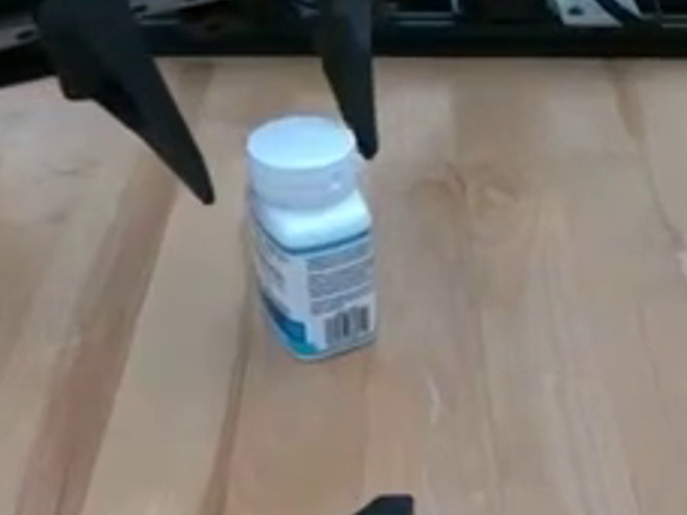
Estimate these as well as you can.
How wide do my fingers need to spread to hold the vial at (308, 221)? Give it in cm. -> 4.6
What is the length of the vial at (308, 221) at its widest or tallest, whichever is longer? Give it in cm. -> 9.3
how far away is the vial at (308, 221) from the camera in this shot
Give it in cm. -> 35.6
